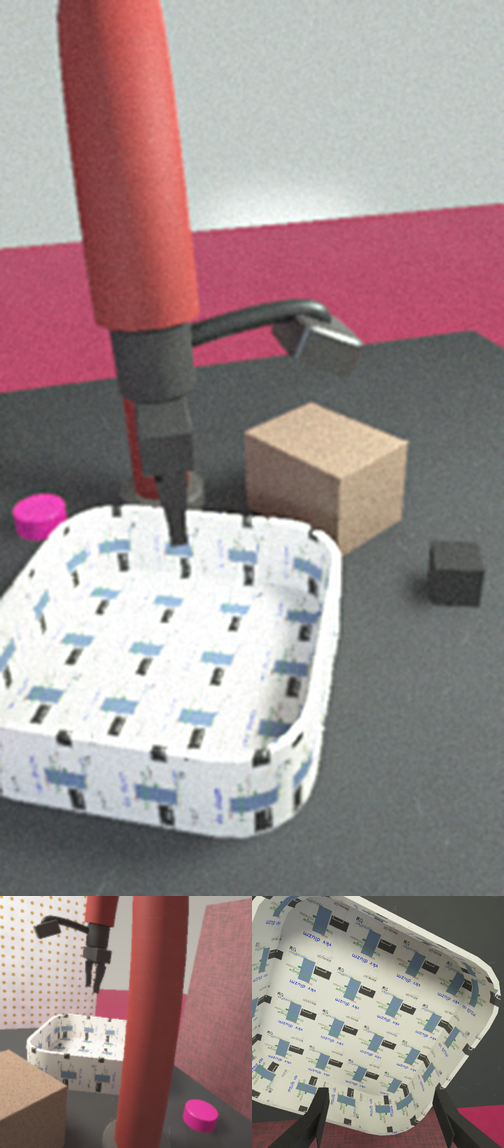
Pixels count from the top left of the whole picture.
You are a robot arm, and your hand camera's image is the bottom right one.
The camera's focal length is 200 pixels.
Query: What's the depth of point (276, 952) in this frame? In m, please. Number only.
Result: 0.238
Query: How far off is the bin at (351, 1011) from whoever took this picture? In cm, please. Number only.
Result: 27.2
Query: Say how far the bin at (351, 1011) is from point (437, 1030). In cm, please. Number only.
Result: 12.3
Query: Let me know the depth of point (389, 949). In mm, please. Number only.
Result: 244
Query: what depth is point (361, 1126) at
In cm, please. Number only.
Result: 27.1
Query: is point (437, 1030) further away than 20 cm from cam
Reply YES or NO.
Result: YES
